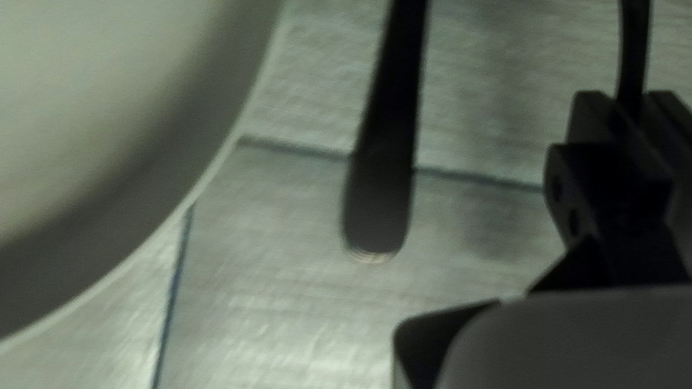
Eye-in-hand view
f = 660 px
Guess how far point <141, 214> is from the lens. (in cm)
17.5 cm
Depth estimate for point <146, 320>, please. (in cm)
20.7 cm
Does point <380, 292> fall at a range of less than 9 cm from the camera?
no
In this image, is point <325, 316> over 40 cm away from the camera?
no
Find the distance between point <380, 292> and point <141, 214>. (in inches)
3.3 in
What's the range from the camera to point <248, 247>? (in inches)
8.1 in
